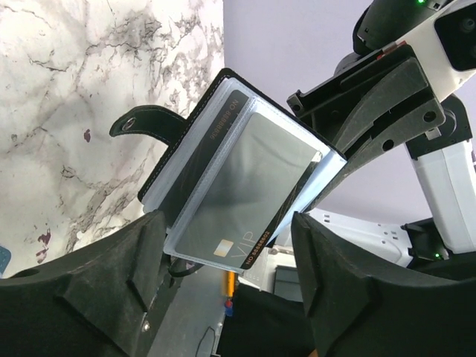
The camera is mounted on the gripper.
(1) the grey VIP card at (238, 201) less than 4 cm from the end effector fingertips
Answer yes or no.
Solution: yes
